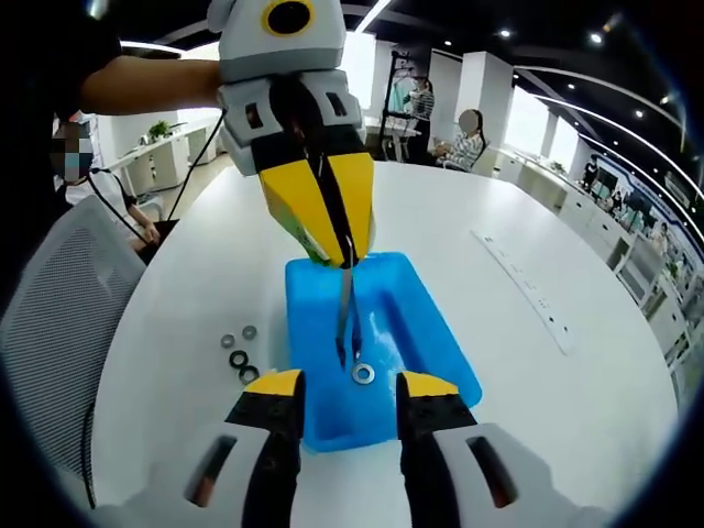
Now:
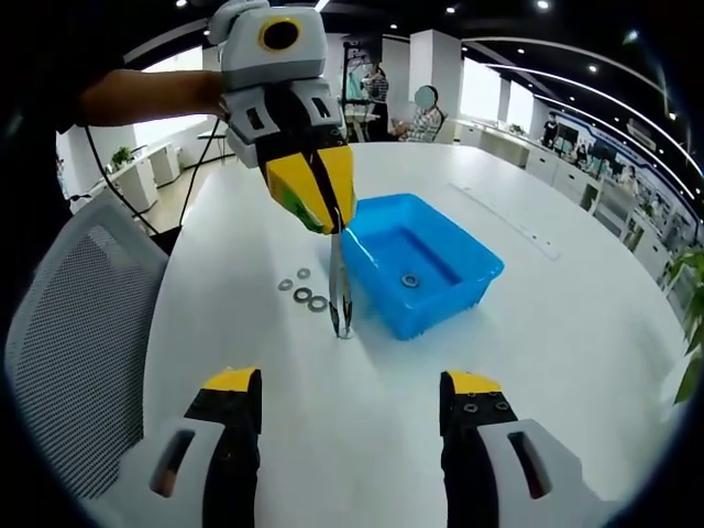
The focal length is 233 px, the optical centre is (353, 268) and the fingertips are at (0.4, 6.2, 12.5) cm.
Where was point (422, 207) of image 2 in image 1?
[411, 276]
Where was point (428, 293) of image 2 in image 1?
[381, 396]
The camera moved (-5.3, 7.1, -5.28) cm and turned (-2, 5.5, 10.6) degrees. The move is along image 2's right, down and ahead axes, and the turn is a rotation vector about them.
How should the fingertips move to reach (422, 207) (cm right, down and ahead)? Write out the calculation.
Same point in image 1: (411, 276)
Lens distortion: too large to triangulate
Estimated depth: about 28.1 cm
Right of the camera: about 8.9 cm
Down from the camera: about -7.9 cm
From the fingertips = (right, down, depth) - fingertips = (8.9, -7.9, 28.1) - (0.4, 6.2, 12.5) = (8.5, -14.1, 15.6) cm
Would closing now pinch that exact spot? no
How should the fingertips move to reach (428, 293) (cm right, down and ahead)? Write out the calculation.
Same point in image 1: (381, 396)
Lens distortion: too large to triangulate
Estimated depth: about 23.3 cm
Right of the camera: about 7.8 cm
Down from the camera: about 2.5 cm
From the fingertips = (right, down, depth) - fingertips = (7.8, 2.5, 23.3) - (0.4, 6.2, 12.5) = (7.4, -3.7, 10.8) cm
Would closing now pinch that exact spot? no
